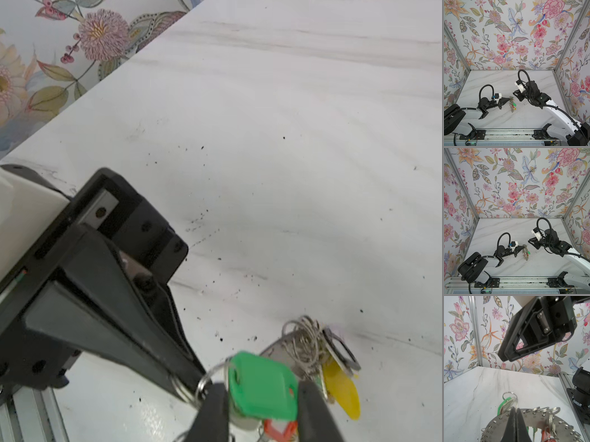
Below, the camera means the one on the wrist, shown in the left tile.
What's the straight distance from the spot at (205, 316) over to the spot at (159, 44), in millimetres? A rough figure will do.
459
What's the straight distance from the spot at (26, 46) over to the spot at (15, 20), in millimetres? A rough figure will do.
38
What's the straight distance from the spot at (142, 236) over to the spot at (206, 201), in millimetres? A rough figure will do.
240
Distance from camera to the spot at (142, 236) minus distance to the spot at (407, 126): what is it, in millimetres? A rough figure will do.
-179
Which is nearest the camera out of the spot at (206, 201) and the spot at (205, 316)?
spot at (205, 316)
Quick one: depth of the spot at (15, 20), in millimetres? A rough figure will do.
595
